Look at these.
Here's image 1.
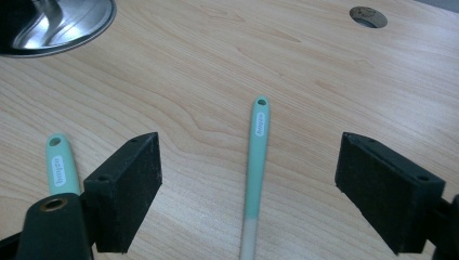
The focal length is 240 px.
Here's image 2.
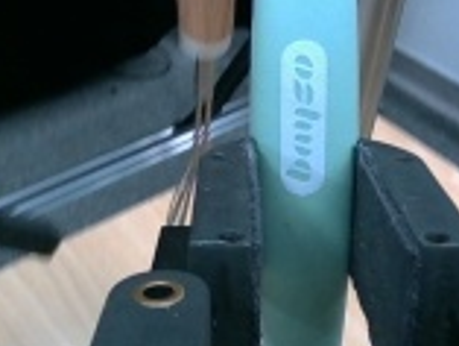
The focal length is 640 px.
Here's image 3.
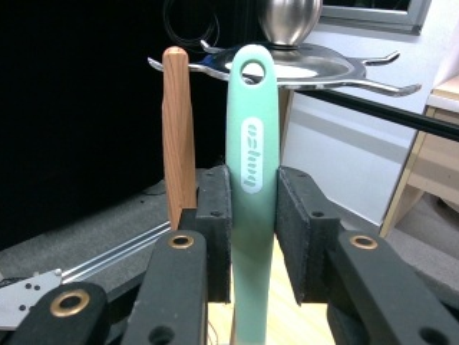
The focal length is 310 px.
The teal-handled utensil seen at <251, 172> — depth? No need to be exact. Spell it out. Ten centimetres.
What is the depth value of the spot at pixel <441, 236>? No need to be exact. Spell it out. One hundred fifty-three centimetres.
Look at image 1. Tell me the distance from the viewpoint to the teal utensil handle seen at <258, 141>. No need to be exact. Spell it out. Nineteen centimetres.
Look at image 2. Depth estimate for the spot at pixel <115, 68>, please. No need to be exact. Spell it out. One hundred sixty-seven centimetres.
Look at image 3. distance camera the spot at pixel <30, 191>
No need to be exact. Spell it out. One hundred twenty centimetres.
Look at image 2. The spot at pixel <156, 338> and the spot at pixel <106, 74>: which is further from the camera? The spot at pixel <106, 74>.
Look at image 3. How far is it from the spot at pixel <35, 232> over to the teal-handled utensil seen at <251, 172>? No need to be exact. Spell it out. One hundred forty-seven centimetres.
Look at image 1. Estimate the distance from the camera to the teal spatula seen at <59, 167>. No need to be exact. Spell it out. Sixteen centimetres.
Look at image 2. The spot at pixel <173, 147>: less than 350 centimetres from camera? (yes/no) Yes.
